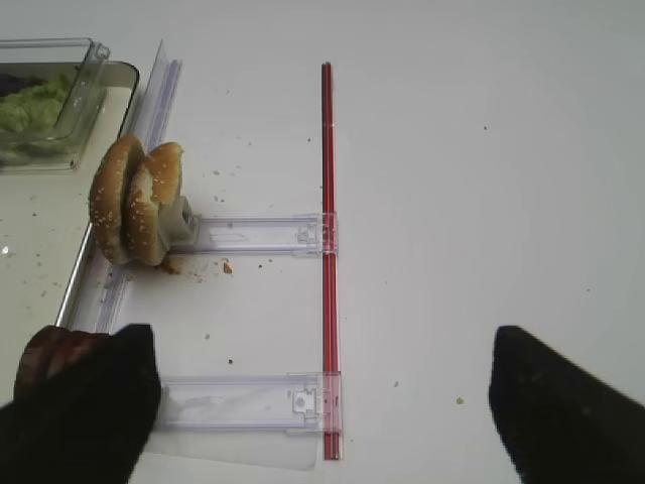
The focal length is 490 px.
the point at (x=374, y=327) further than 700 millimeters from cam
No

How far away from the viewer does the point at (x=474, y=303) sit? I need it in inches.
Roughly 14.6 inches

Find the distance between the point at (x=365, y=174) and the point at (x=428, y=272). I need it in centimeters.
Roughly 11.2 centimeters

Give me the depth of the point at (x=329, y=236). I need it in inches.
Roughly 16.0 inches

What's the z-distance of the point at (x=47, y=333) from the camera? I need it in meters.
Roughly 0.288 meters

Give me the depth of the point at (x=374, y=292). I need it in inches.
Roughly 14.8 inches

